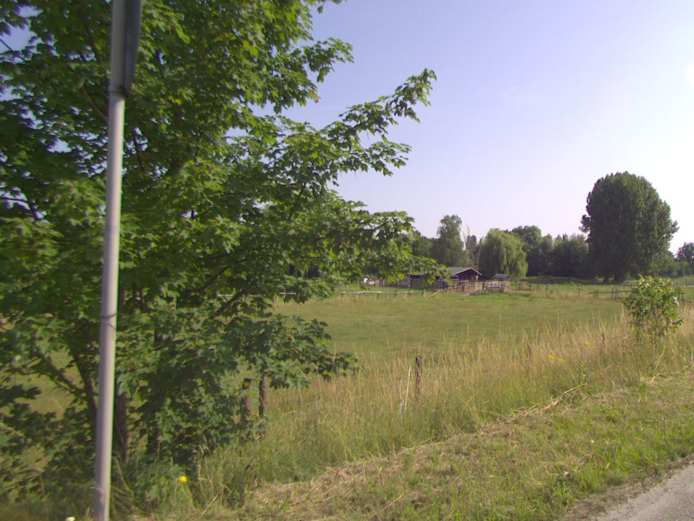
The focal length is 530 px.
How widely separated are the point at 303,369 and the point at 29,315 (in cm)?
1415

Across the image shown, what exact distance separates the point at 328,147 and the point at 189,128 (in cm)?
139

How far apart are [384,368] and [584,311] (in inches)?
1231

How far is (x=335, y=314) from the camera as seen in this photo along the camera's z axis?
40883 millimetres

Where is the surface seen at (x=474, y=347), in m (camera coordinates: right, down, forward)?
(5.05, 3.34, 20.55)

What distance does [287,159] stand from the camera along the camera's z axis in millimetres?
5065

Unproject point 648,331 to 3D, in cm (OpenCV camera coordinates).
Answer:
(503, 114, 836)

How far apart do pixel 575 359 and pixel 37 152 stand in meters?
7.23

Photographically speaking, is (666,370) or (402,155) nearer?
(402,155)

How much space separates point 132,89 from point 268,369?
16448 mm

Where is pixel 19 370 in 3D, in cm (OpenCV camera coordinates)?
(-296, 97, 516)

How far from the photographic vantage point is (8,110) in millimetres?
5443

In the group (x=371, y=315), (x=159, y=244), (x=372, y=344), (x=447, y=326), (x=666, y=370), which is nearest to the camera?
(x=159, y=244)

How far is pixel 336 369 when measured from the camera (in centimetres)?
1744

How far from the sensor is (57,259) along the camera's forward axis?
381 cm

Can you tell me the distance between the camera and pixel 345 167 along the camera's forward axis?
19.3ft

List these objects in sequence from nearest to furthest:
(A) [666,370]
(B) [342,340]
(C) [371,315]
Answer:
(A) [666,370] < (B) [342,340] < (C) [371,315]

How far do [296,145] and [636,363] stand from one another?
650cm

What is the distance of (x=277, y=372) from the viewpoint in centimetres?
1779

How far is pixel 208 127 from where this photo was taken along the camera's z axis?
4750 mm

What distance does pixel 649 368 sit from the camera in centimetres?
803

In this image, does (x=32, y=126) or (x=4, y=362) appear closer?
(x=32, y=126)

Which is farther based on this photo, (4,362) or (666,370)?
(666,370)
